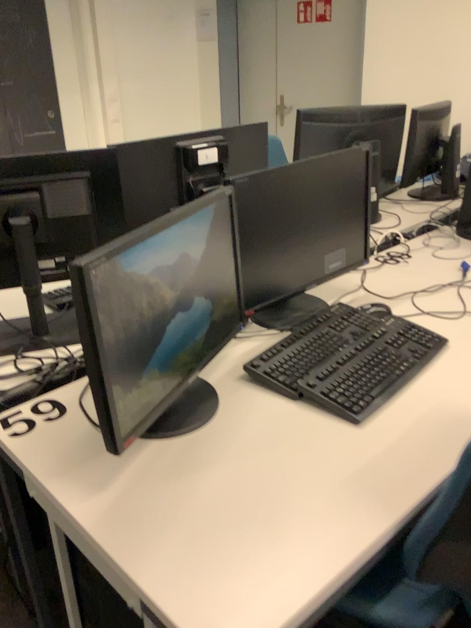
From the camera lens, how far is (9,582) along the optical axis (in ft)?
5.83

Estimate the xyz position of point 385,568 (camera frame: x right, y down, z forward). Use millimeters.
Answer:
(287, 485, 1122)

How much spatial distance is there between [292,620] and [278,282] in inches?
35.4

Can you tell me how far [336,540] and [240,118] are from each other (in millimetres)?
4313

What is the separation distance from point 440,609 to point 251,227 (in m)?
0.92

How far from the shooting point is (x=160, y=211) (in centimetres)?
174

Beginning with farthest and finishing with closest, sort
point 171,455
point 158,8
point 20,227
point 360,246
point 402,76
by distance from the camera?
point 158,8 > point 402,76 > point 360,246 > point 20,227 > point 171,455

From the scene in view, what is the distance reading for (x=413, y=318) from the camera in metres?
1.67

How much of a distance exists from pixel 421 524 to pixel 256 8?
4.33 meters

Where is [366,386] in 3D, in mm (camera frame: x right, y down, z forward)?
(293, 163, 1307)

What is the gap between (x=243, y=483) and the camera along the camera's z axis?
1.08m

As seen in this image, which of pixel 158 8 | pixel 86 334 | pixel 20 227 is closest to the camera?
pixel 86 334

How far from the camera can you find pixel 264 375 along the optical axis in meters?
1.35

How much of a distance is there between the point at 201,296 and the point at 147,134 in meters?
3.71

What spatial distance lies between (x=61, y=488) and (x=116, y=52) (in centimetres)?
386

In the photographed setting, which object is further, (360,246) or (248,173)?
(360,246)

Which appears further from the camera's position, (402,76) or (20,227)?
(402,76)

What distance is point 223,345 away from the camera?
146cm

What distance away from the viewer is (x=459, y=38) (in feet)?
10.4

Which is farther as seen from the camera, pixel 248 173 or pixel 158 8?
pixel 158 8

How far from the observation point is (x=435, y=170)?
110 inches

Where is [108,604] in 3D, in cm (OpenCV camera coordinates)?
(-26, 59, 120)

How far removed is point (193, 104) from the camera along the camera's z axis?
16.1 ft
